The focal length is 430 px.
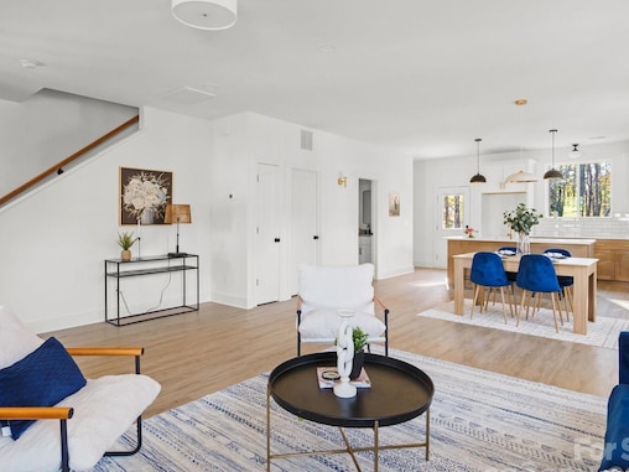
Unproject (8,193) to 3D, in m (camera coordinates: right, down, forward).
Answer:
(-3.83, -0.53, 5.26)

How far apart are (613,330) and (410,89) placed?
3.53 meters

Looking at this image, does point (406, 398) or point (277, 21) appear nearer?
point (406, 398)

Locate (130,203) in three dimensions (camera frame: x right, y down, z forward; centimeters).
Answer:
(-240, -43, 554)

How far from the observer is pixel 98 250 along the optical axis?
5314 millimetres

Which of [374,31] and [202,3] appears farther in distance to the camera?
[374,31]

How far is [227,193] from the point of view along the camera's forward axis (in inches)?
244

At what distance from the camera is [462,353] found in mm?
4099

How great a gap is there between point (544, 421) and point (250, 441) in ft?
5.95

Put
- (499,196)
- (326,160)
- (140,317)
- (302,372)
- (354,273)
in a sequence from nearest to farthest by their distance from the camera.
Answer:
(302,372), (354,273), (140,317), (326,160), (499,196)

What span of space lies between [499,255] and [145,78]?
4.83 m

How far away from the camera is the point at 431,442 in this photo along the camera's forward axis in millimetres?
2511

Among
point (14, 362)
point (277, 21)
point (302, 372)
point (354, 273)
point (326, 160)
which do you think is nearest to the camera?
point (14, 362)

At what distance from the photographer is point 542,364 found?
384 cm

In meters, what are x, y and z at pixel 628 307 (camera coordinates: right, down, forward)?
(4.38, 0.99, 6.16)

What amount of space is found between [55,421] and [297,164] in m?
5.25

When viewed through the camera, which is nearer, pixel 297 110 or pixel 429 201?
pixel 297 110

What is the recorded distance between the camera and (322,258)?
7215 millimetres

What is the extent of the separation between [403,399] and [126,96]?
474cm

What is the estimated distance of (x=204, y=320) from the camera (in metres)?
5.33

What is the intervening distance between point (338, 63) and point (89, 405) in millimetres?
3439

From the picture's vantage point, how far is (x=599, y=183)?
867 cm

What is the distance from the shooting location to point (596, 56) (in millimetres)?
3890
